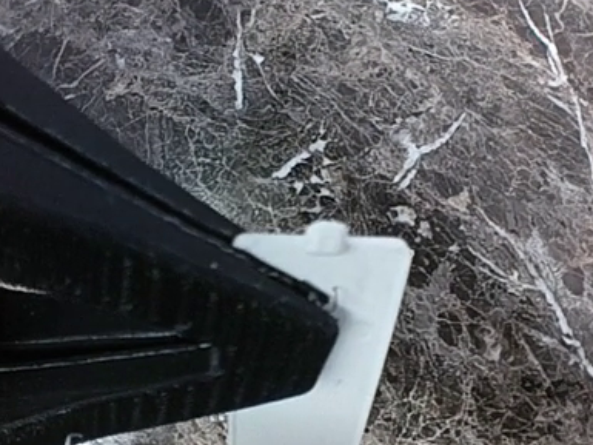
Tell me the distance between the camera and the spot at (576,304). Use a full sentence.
From where the picture was taken, the spot at (576,304) is about 27.8 centimeters away.

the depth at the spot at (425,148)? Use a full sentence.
From the viewpoint of this photo, the spot at (425,148) is 31.6 centimeters away.

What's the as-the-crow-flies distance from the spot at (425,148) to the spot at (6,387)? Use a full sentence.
The spot at (425,148) and the spot at (6,387) sit about 28.5 centimeters from each other.

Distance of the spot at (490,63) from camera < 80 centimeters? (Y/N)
Y

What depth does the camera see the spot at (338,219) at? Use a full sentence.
The spot at (338,219) sits 30.2 centimeters from the camera.

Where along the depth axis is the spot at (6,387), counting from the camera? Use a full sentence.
The z-distance from the camera to the spot at (6,387) is 6.8 centimeters.

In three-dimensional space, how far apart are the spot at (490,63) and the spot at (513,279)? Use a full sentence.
The estimated distance from the spot at (513,279) to the spot at (490,63) is 15.0 centimeters.

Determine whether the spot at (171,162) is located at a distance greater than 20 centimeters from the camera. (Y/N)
Y

